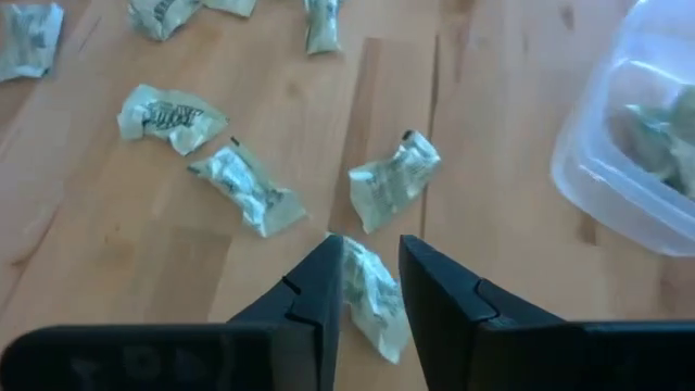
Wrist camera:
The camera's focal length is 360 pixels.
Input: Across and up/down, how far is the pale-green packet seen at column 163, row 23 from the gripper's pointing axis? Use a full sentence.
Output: The in-plane displacement from the gripper axis to the pale-green packet seen at column 163, row 23 amounts to 0.120 metres left and 0.077 metres up.
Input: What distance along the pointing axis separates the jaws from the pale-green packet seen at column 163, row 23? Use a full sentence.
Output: Along where the gripper points, the separation between its tips and the pale-green packet seen at column 163, row 23 is 0.137 metres.
